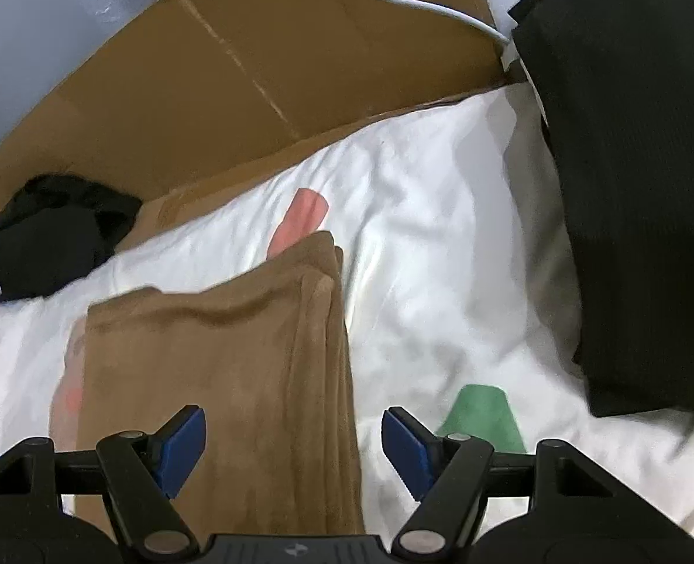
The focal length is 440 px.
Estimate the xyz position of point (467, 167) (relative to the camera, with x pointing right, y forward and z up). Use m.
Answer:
(0.090, 0.310, 0.086)

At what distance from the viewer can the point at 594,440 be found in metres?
0.188

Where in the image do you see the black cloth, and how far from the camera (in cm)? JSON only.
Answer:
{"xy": [653, 180], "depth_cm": 15.1}

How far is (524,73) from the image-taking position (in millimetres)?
326

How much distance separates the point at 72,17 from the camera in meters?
0.374

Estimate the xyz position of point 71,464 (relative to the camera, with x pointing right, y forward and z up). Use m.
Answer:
(-0.059, 0.075, -0.040)

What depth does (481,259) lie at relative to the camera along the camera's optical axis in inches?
10.85

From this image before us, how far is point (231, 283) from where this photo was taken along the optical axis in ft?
1.091

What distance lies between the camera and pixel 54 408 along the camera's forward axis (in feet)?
1.315

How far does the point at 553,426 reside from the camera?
0.667ft

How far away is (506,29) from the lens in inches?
12.73

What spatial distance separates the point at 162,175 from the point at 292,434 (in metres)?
0.423

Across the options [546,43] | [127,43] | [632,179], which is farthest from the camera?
[127,43]

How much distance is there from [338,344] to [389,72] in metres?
0.268

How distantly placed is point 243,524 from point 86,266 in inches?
17.23

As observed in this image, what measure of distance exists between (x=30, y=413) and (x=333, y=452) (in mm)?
437

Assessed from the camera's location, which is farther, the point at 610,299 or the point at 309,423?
the point at 309,423

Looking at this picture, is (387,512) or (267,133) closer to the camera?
(387,512)
